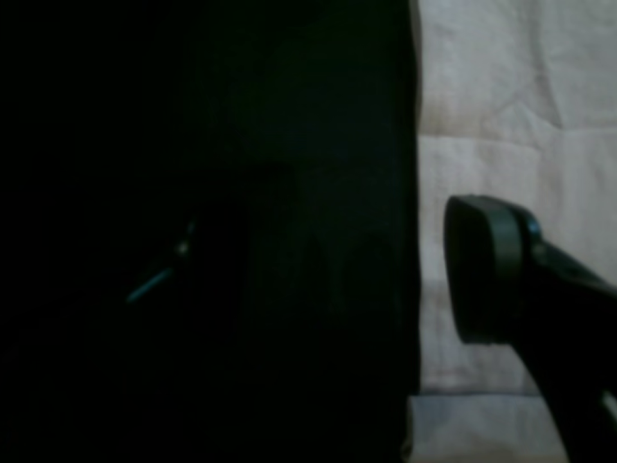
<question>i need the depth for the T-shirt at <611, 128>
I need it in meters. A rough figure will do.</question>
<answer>I'd estimate 0.15m.</answer>
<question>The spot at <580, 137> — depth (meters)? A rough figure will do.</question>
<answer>0.15m or so.</answer>
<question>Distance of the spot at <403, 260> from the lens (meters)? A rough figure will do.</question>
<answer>Around 0.17m.</answer>
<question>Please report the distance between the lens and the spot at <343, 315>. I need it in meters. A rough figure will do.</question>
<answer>The spot at <343, 315> sits about 0.17m away.</answer>
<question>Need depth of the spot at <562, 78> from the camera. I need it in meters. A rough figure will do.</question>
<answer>0.15m from the camera.</answer>
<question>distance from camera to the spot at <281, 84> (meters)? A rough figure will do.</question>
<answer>The spot at <281, 84> sits about 0.17m away.</answer>
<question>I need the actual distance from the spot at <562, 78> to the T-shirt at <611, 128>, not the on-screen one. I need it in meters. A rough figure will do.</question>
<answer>Around 0.03m, point to point.</answer>
